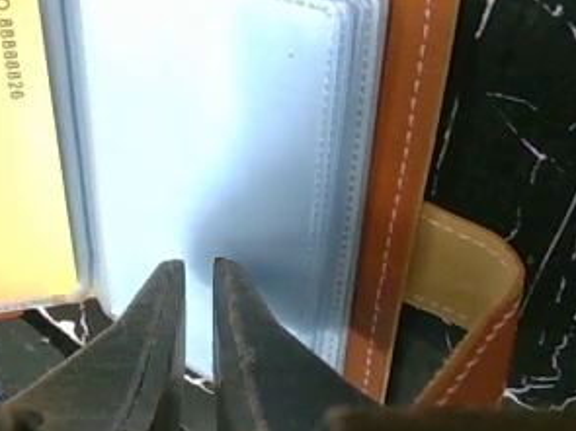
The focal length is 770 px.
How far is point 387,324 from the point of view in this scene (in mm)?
145

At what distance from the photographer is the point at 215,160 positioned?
0.139 metres

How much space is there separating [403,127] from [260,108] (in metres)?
0.023

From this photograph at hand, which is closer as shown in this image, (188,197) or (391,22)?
(391,22)

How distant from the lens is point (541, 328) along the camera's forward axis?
0.441ft

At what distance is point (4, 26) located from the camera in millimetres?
139

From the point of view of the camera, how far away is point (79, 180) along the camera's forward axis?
0.165m

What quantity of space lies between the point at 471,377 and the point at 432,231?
0.025 metres

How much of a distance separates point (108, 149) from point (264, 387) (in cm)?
8.2

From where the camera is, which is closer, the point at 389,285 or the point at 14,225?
the point at 389,285

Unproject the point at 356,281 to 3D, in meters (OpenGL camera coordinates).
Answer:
(0.012, -0.012, -0.143)

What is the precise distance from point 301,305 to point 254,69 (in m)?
0.047

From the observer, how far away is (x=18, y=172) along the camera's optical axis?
159mm

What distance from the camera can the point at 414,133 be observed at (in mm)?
123

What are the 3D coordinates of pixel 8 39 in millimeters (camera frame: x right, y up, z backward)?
(-54, 34, -141)

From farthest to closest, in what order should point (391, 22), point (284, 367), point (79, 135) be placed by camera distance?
1. point (79, 135)
2. point (391, 22)
3. point (284, 367)

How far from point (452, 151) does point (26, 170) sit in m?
0.088

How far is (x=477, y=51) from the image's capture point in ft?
0.382

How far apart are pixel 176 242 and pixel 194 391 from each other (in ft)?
0.216

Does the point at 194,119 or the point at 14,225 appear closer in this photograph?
the point at 194,119

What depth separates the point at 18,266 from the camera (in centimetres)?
17.3

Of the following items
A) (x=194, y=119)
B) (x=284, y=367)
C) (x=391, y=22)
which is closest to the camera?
(x=284, y=367)

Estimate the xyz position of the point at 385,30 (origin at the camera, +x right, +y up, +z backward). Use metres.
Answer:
(0.014, 0.028, -0.116)
